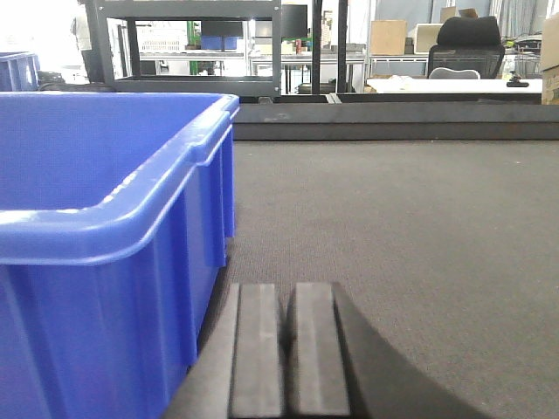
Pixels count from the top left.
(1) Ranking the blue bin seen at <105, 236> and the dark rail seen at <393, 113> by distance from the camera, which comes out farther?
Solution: dark rail
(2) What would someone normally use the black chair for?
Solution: Sitting at a desk
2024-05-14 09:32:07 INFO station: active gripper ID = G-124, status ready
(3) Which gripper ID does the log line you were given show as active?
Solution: G-124
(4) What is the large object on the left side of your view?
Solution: A blue plastic bin
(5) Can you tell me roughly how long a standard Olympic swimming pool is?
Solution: A standard Olympic swimming pool is 50 metres long.
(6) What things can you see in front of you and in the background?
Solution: I can see a blue bin, a flat grey-brown surface, my gripper fingers, a dark frame, an office chair and some cardboard boxes.
